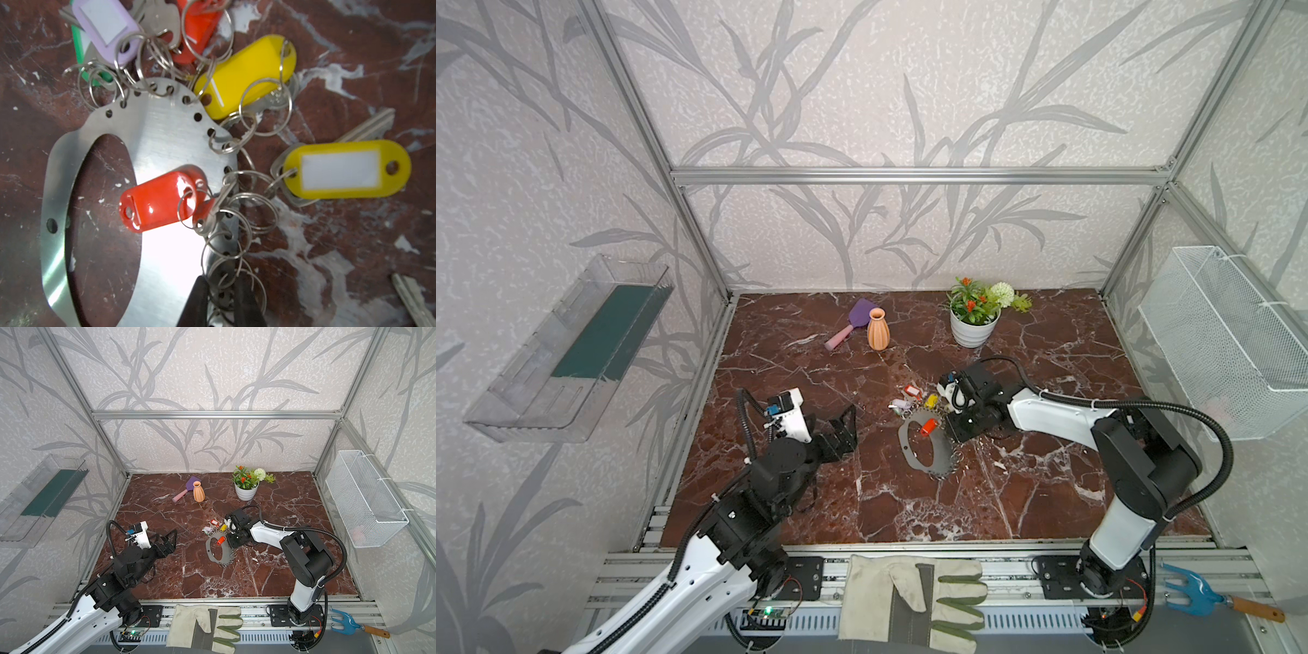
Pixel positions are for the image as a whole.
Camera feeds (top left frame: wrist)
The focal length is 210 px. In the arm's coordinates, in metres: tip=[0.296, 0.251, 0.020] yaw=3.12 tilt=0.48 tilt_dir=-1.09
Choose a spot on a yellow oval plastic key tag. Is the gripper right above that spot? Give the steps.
Yellow oval plastic key tag: at (341, 169)
Where the gripper would land: (219, 276)
Gap right in the image ≈ 0.052 m
Gap up in the image ≈ 0.049 m
Image right, in the arm's axes = (cos(yaw), sin(yaw)) = (cos(3.12), sin(3.12)) = (-1.000, 0.022)
Image up, in the arm's axes = (-sin(yaw), cos(yaw)) = (-0.022, -1.000)
Move = gap right × image right + gap up × image up = 0.052 × (-1.000, 0.022) + 0.049 × (-0.022, -1.000) = (-0.053, -0.048) m
Target = tip + move = (0.296, 0.251) + (-0.053, -0.048) = (0.243, 0.203) m
Distance to move = √((-0.053)² + (-0.048)²) = 0.072 m
Lined up (within 0.02 m)? 0.072 ≥ 0.02, so no
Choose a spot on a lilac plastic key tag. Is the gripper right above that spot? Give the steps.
Lilac plastic key tag: at (106, 22)
Where the gripper would land: (219, 276)
Gap right in the image ≈ -0.057 m
Gap up in the image ≈ 0.117 m
Image right, in the arm's axes = (cos(yaw), sin(yaw)) = (cos(3.12), sin(3.12)) = (-1.000, 0.022)
Image up, in the arm's axes = (-sin(yaw), cos(yaw)) = (-0.022, -1.000)
Move = gap right × image right + gap up × image up = -0.057 × (-1.000, 0.022) + 0.117 × (-0.022, -1.000) = (0.054, -0.118) m
Target = tip + move = (0.296, 0.251) + (0.054, -0.118) = (0.350, 0.133) m
Distance to move = √(0.054² + (-0.118)²) = 0.130 m
Lined up (within 0.02 m)? 0.130 ≥ 0.02, so no
